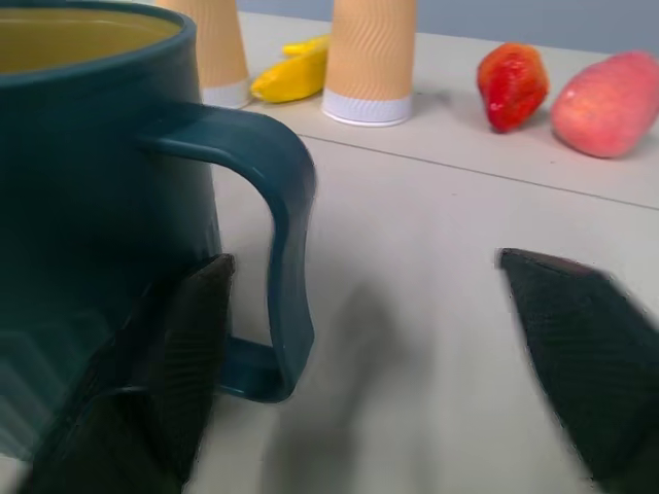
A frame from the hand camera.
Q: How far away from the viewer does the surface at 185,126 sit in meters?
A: 0.073 meters
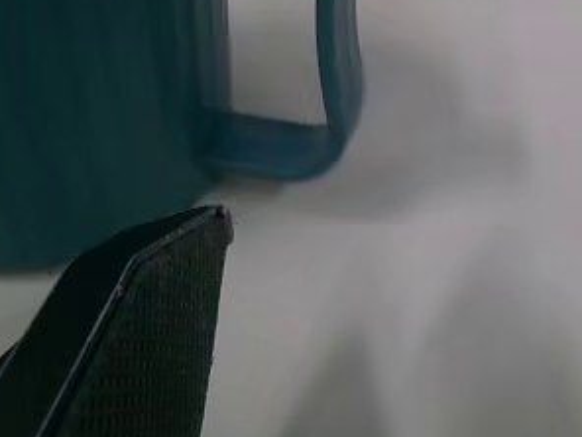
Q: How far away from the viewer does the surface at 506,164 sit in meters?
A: 0.175 meters
